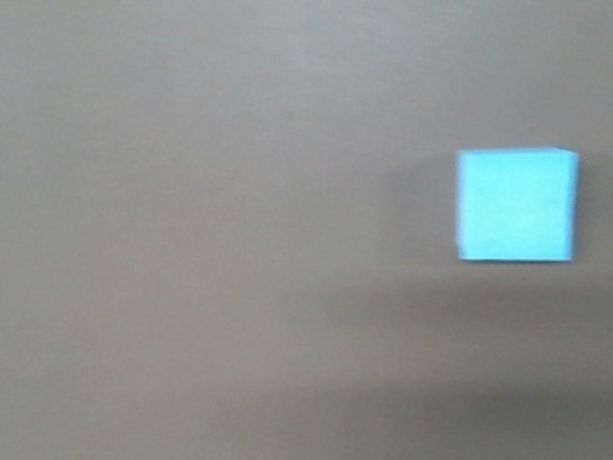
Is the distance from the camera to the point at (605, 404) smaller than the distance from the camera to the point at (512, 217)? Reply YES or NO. NO.
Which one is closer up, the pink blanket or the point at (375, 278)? Not found.
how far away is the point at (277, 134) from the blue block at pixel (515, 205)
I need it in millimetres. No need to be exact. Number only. 161
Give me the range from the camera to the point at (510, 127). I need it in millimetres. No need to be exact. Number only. 427
